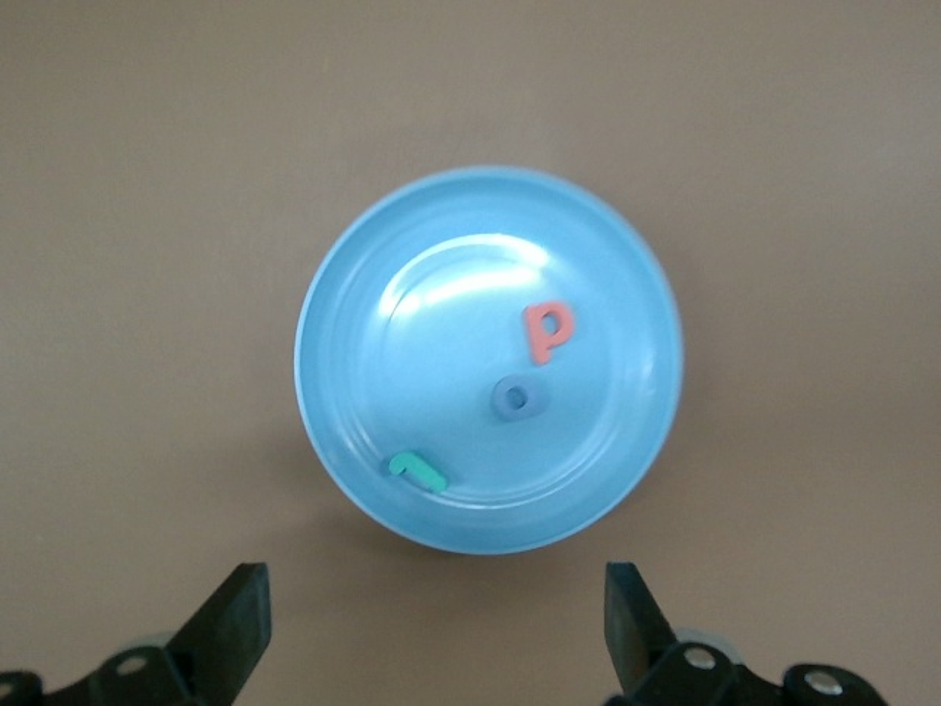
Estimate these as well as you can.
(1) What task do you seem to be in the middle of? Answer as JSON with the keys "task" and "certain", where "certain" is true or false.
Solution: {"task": "possibly picking up small pieces from a plate or placing them on it", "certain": false}
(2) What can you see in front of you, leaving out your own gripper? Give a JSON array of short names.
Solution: ["blue plate", "red letter P", "blue piece with a round hole", "green hooked piece", "brown surface"]
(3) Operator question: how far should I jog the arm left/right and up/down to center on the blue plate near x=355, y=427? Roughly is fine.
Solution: Left 5 cm and up 1 cm
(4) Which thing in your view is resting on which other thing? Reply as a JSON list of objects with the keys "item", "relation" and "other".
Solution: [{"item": "red letter P", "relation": "on", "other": "blue plate"}, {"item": "blue piece with a round hole", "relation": "on", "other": "blue plate"}, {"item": "green hooked piece", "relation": "on", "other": "blue plate"}, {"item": "blue plate", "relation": "on", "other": "brown surface"}]
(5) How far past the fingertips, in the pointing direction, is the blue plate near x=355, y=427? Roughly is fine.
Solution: 14 cm
